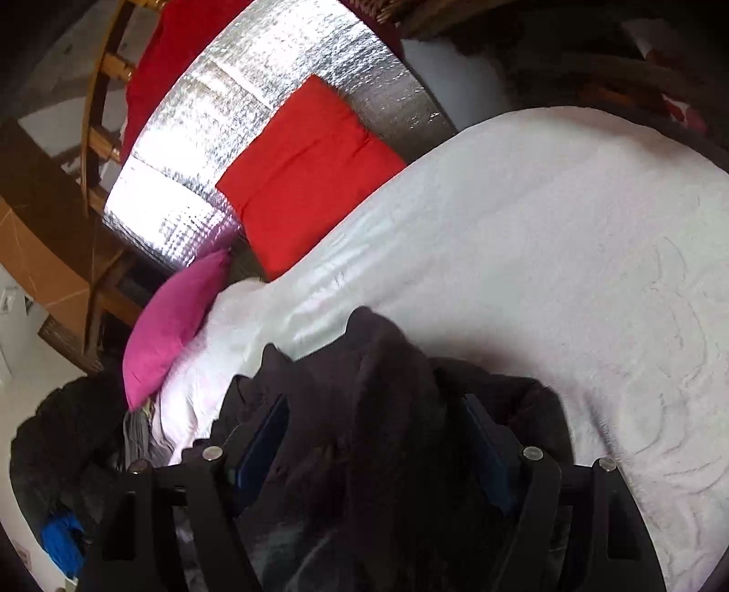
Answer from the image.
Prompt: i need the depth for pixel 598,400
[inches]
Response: 4.3 inches

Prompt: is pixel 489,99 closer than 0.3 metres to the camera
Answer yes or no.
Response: no

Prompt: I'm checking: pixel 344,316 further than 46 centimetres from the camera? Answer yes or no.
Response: no

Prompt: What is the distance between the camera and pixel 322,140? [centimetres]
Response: 50.5 centimetres

